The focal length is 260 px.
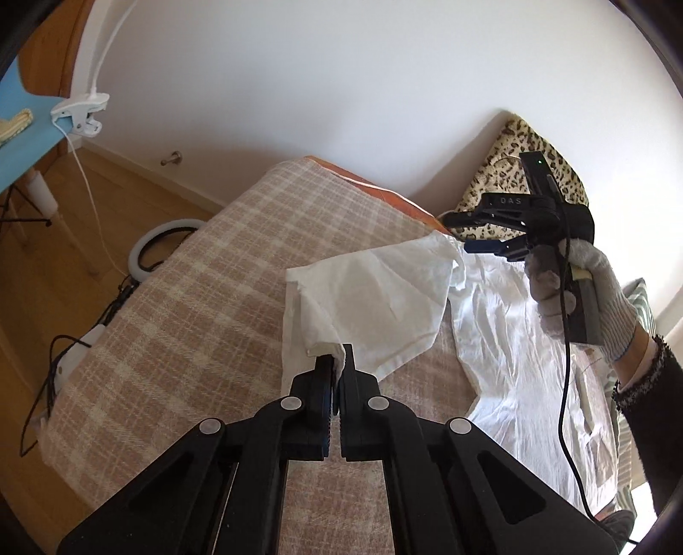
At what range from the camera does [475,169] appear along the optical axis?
1.709 feet

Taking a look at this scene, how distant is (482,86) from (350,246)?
49.9 centimetres

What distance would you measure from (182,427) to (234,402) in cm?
4.1

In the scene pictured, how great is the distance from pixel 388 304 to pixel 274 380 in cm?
11.3

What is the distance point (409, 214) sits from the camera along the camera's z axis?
499mm

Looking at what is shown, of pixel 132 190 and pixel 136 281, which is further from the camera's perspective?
pixel 132 190

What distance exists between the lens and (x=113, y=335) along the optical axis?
0.450ft

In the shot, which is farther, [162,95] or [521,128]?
[162,95]

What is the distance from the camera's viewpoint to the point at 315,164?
0.464m

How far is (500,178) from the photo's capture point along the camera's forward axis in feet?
1.532

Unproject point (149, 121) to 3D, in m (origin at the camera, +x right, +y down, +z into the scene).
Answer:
(-0.618, -0.541, 0.583)

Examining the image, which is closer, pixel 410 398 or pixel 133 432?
pixel 133 432

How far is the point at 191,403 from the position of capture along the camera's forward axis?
0.140m

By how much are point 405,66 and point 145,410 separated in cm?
68.1

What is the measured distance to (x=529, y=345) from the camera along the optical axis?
1.141ft

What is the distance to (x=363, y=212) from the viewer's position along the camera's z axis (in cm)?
40.4

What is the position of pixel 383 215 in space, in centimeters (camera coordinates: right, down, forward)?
(7.9, -11.6, 42.7)
